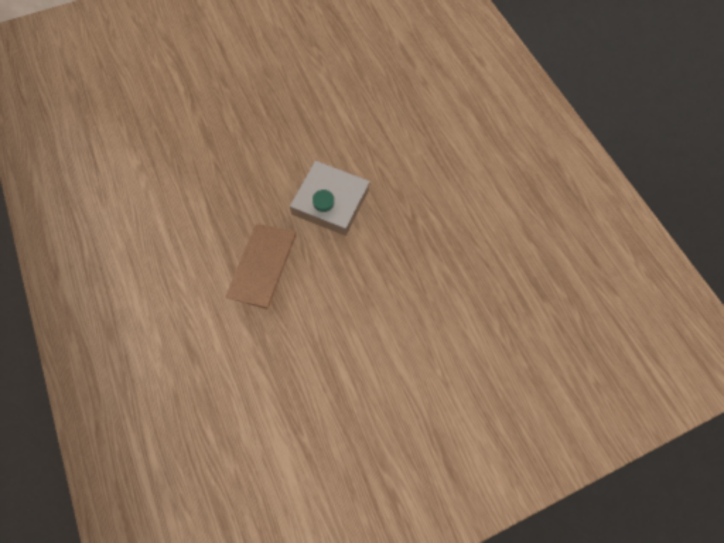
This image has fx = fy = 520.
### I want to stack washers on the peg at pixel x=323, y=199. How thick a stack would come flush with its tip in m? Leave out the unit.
0.012

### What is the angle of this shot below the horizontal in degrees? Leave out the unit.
67

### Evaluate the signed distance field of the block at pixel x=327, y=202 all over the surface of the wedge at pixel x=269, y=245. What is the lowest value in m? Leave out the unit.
0.032

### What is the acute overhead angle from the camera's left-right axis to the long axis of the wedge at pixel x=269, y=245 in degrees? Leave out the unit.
74

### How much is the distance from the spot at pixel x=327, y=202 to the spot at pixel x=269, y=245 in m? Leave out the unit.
0.122

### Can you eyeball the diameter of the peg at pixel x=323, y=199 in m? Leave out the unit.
0.038

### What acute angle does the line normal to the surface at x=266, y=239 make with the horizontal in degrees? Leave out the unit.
80

